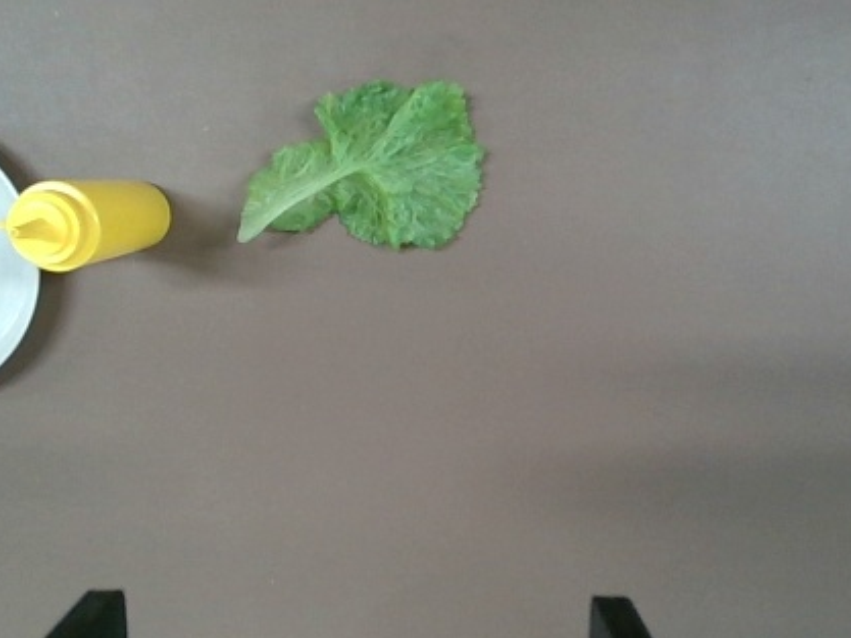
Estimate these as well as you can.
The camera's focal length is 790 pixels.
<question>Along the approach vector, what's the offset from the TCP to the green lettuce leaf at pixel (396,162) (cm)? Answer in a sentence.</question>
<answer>In the pointing direction, the distance still to close between the jaws and the green lettuce leaf at pixel (396,162) is 37.7 cm.</answer>
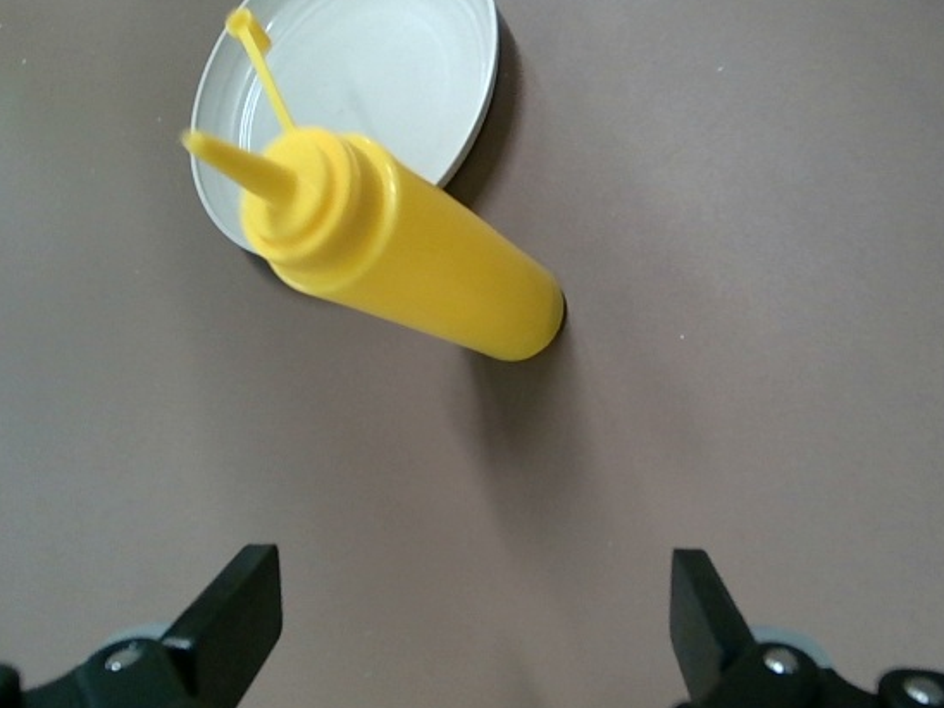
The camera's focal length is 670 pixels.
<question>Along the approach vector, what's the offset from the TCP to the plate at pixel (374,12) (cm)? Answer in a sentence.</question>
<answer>In the pointing direction, the distance still to close between the jaws and the plate at pixel (374,12) is 24.1 cm.</answer>
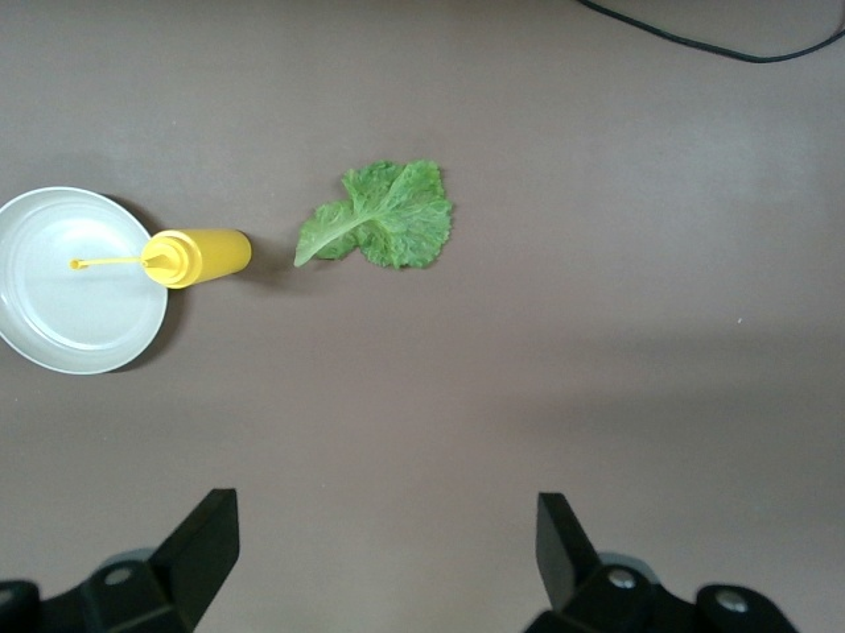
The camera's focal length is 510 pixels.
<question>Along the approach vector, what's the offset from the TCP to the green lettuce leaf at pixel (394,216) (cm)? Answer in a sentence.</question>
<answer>In the pointing direction, the distance still to close between the jaws and the green lettuce leaf at pixel (394,216) is 37.7 cm.</answer>
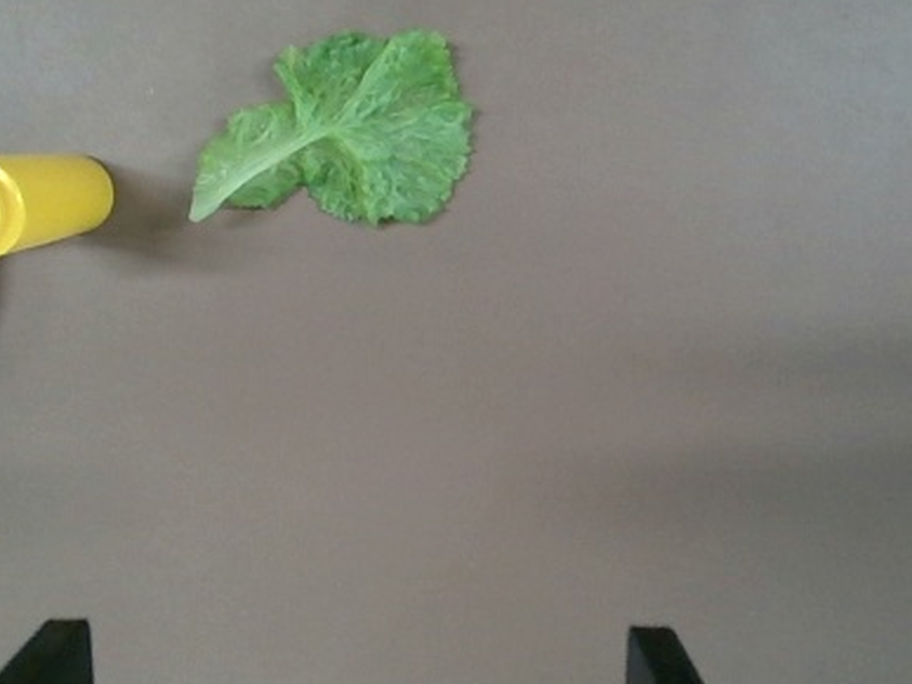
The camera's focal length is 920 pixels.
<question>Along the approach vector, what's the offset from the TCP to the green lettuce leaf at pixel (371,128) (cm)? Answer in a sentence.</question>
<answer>In the pointing direction, the distance still to close between the jaws and the green lettuce leaf at pixel (371,128) is 37.7 cm.</answer>
